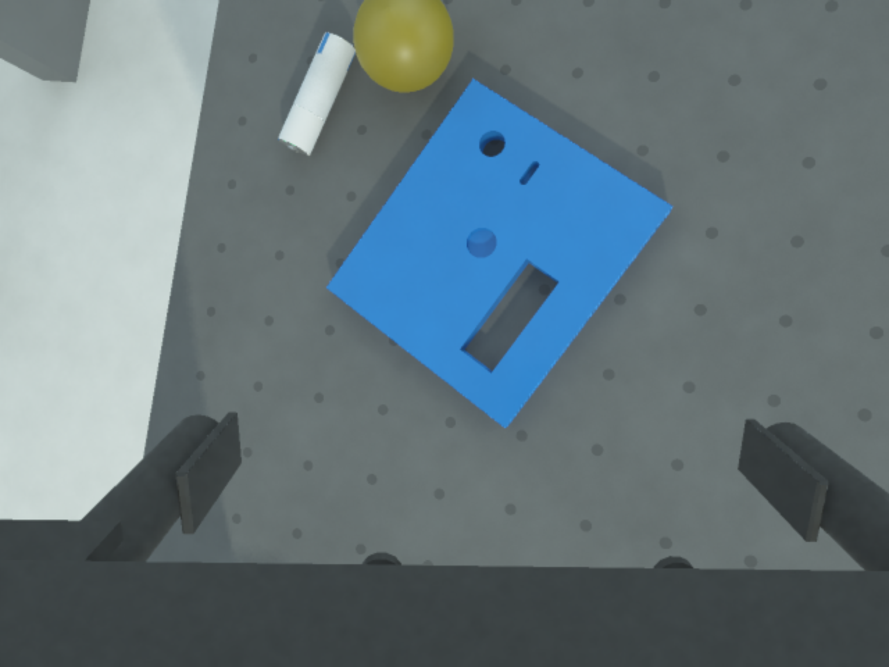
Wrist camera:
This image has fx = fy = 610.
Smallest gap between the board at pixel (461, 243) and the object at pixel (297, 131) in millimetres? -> ~62 mm
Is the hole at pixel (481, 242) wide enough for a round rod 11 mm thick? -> Yes
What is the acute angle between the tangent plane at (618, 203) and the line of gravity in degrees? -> ~90 deg
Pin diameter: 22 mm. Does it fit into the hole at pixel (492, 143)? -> No
